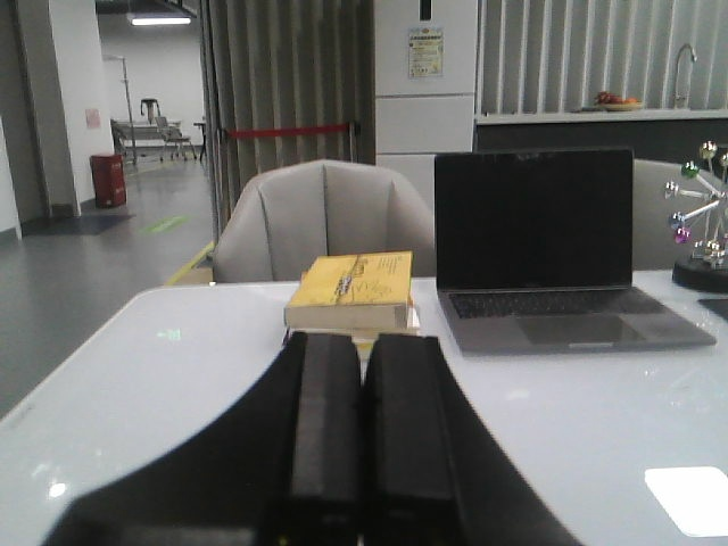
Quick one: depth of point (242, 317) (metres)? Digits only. 0.80
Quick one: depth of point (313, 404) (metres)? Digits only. 0.09
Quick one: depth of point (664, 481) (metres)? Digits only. 0.44
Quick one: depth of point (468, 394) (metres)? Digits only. 0.57
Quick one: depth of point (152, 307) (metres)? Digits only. 0.85
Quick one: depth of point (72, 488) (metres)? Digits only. 0.45
